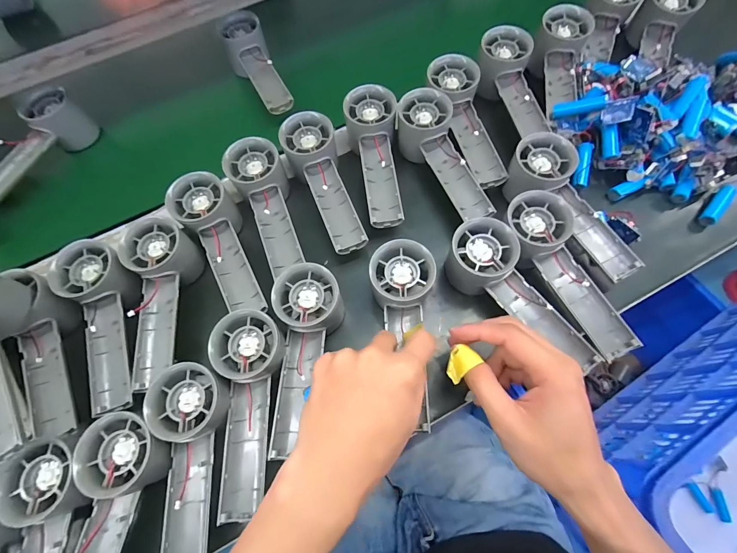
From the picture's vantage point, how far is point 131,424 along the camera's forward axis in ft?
0.874

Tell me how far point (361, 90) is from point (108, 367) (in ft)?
1.206

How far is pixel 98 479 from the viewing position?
0.822 feet

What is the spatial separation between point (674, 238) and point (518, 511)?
1.111 ft

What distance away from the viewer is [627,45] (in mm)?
432

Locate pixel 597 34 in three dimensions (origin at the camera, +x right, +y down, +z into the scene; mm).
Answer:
(283, -299, 418)

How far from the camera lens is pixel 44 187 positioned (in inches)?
17.69

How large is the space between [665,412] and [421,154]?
0.528 metres

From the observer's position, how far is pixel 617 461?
1.486ft

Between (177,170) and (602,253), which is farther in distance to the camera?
(177,170)

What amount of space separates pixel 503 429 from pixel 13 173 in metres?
0.591

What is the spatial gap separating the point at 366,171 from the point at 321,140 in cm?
5.9

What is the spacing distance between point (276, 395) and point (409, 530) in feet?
0.855

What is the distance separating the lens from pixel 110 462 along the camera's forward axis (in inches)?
10.21

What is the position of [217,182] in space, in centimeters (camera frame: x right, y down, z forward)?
(-15.3, -9.5, 34.1)

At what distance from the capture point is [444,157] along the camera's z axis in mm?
368

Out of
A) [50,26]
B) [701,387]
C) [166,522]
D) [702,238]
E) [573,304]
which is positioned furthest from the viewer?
[50,26]

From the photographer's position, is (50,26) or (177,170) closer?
(177,170)

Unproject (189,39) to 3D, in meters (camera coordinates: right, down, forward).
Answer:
(-0.235, -0.310, 0.443)

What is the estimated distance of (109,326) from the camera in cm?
32.2

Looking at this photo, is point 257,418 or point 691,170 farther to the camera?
point 691,170

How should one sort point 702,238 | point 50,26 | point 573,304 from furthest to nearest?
point 50,26, point 702,238, point 573,304

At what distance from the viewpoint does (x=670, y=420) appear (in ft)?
1.577
